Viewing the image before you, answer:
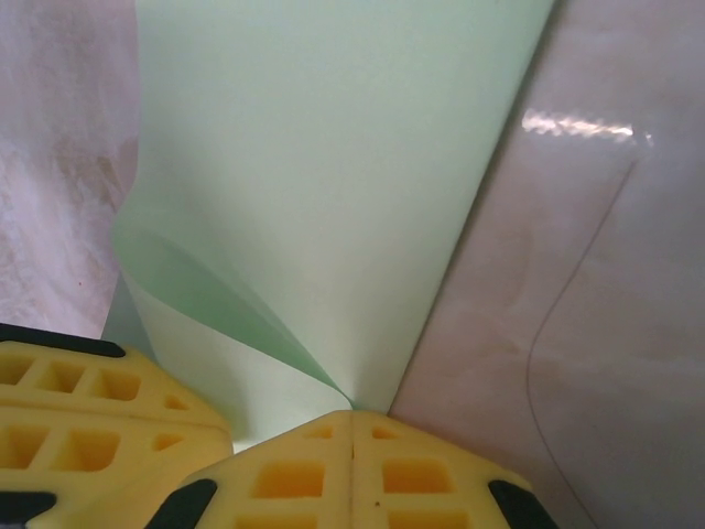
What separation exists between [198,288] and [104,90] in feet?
0.211

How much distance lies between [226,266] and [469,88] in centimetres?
7.0

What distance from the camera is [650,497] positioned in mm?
60

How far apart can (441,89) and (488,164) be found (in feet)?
0.043

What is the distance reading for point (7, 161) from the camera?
0.196 m

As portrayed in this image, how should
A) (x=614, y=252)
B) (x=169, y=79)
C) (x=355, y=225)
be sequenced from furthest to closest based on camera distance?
(x=169, y=79)
(x=355, y=225)
(x=614, y=252)

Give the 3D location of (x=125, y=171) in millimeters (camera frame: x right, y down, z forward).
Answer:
(-68, -29, 129)

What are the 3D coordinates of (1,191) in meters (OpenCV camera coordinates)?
(-0.177, -0.039, 0.215)

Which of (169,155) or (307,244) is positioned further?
(169,155)

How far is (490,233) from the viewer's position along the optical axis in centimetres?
6.4

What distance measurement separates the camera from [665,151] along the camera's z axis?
49 millimetres

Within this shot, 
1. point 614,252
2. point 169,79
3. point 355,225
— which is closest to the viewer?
point 614,252

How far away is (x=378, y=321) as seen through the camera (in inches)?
3.24

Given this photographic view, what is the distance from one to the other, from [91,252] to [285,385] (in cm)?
10.8

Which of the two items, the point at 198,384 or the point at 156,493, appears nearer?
the point at 156,493

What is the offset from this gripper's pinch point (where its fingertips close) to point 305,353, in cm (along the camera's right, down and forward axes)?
(-1.1, -1.7, 0.3)

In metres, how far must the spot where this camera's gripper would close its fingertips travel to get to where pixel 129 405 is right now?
0.052

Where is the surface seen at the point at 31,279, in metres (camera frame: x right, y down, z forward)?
(-0.170, 0.005, 0.227)

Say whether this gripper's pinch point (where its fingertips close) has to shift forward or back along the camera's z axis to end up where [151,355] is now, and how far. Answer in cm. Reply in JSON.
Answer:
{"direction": "forward", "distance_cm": 3.2}

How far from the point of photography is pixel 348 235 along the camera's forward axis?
81 millimetres

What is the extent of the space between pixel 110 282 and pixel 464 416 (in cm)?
13.9

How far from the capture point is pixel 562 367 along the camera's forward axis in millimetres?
63

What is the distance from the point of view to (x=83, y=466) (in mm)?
88

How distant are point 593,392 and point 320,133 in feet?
0.200

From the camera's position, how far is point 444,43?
6.0cm

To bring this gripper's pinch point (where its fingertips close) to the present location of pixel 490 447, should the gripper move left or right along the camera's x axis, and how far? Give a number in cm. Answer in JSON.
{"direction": "right", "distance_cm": 2.3}

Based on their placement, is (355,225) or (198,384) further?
(198,384)
